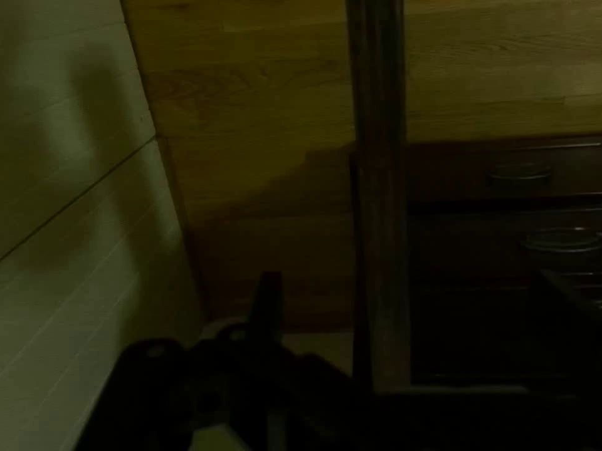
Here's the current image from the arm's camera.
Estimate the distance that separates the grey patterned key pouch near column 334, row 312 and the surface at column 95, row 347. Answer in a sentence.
There isn't a grey patterned key pouch in this view.
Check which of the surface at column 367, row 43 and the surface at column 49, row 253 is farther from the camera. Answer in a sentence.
Of the surface at column 367, row 43 and the surface at column 49, row 253, the more distant from the viewpoint is the surface at column 49, row 253.
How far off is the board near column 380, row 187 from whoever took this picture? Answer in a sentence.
Looking through the camera, the board near column 380, row 187 is about 6.9 in away.
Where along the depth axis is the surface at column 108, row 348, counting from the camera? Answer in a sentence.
Measured from the camera, the surface at column 108, row 348 is 32.0 in away.
